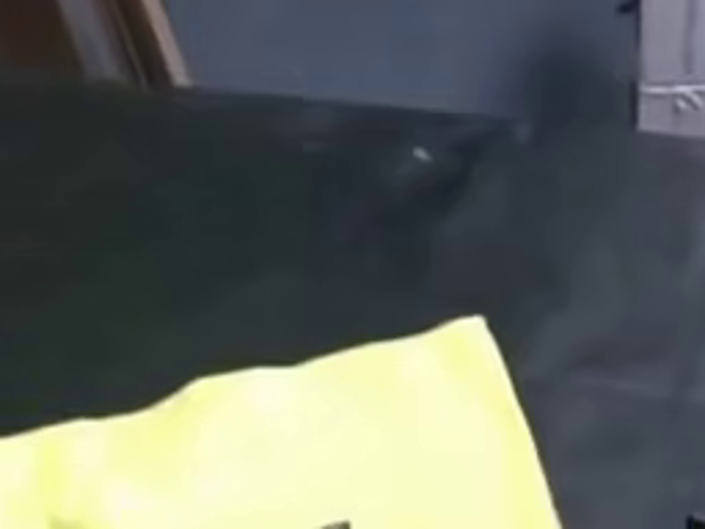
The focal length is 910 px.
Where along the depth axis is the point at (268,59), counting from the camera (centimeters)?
Approximately 230.2 cm.
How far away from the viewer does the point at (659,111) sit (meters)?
Approximately 1.033 m.
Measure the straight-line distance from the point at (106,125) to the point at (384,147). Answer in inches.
Approximately 5.3 in.
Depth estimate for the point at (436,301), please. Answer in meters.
Approximately 0.310 m.
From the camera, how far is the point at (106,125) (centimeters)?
Approximately 43.8 cm.
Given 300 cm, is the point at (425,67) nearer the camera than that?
Yes.
